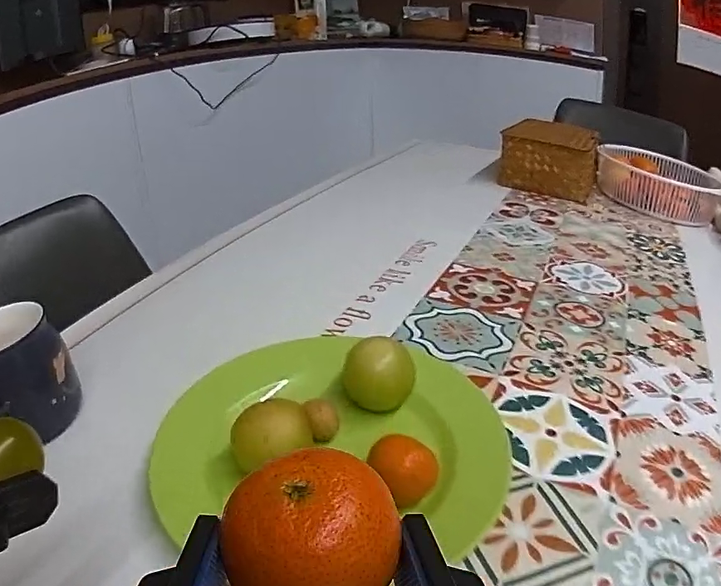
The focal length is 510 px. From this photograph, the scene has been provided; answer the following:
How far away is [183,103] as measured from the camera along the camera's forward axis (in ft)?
3.768

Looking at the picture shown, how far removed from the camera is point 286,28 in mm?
1689

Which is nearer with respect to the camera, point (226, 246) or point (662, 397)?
point (662, 397)

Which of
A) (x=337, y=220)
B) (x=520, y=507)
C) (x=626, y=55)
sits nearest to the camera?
(x=520, y=507)

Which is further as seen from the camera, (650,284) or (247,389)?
(650,284)

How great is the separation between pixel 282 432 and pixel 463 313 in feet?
0.828

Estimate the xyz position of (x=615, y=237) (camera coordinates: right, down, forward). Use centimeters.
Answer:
(36.3, -9.2, 67.1)

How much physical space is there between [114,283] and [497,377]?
0.435 metres

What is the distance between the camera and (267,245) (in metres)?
0.621

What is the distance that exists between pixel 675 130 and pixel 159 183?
1.294 m

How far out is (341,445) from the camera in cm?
31.3

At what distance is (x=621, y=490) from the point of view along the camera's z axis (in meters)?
0.281

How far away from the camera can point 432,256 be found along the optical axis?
0.585 m

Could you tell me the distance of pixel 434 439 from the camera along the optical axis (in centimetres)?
31.6

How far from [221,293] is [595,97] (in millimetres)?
1656

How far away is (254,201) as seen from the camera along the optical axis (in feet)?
4.838

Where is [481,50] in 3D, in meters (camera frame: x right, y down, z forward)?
(0.463, -0.930, 1.750)

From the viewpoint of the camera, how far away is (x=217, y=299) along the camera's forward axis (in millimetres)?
501

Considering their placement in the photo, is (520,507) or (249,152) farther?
(249,152)

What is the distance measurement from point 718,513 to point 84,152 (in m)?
1.147

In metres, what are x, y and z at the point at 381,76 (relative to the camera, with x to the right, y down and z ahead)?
(0.100, -0.879, 1.944)

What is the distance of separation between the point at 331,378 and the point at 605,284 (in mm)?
352

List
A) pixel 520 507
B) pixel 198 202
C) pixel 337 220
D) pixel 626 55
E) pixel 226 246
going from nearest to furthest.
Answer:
pixel 520 507 < pixel 226 246 < pixel 337 220 < pixel 198 202 < pixel 626 55
